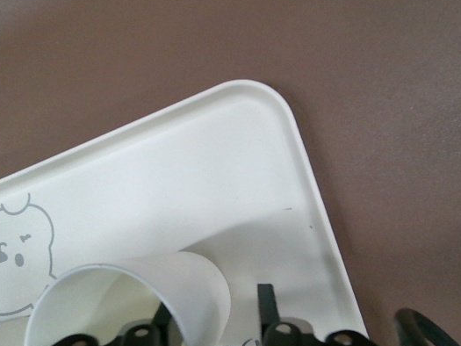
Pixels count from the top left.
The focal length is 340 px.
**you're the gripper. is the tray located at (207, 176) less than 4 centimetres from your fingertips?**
Nope

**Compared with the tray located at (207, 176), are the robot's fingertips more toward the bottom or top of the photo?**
Bottom

